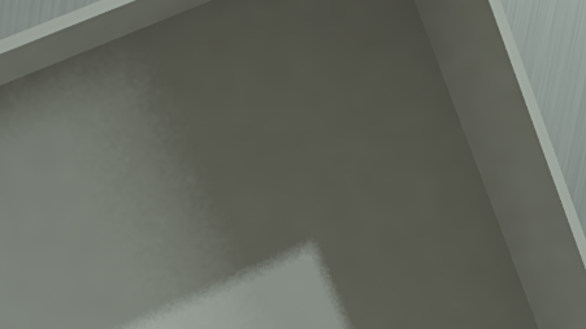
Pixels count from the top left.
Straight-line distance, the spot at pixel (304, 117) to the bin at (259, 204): 0.038 m.
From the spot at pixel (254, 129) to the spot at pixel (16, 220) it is 0.094 m.
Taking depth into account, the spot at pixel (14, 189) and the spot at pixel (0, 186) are 0.005 m apart.
